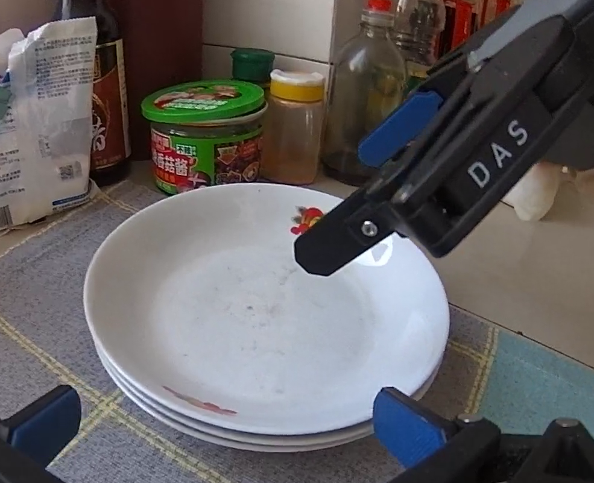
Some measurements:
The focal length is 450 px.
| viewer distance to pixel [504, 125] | 103 millimeters |
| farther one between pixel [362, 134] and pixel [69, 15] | pixel [362, 134] |
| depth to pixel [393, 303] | 239 millimeters |
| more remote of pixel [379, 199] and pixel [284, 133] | pixel [284, 133] |
